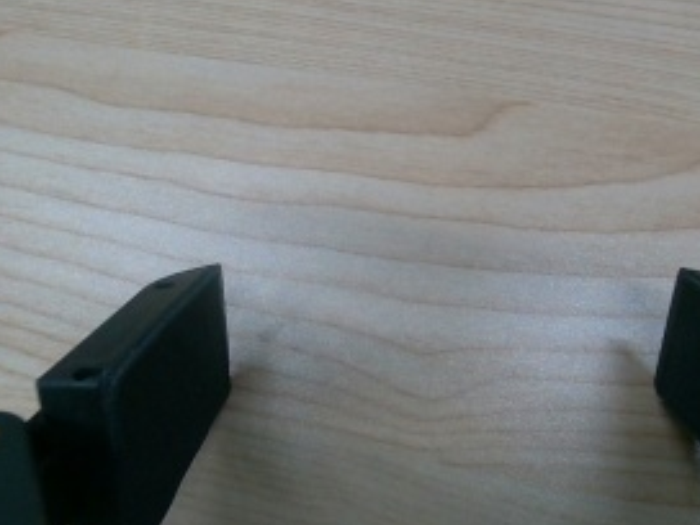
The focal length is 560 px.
depth reading for the bare tabletop at pixel (384, 135) (m): 0.128
3D distance between the bare tabletop at pixel (384, 135) and the spot at (21, 335) (m): 0.085
the spot at (652, 377) distance to camera (m): 0.097
further back: the spot at (29, 389) or the spot at (675, 101): spot at (675, 101)
estimated depth of the spot at (657, 217) (m): 0.112
